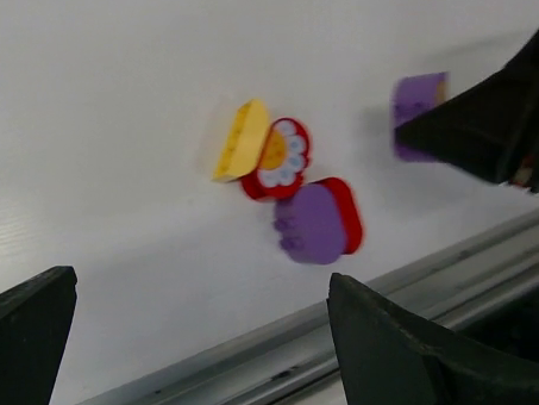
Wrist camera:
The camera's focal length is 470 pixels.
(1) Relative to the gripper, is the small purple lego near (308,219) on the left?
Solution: no
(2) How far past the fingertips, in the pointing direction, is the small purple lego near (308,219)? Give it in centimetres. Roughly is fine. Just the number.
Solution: 15
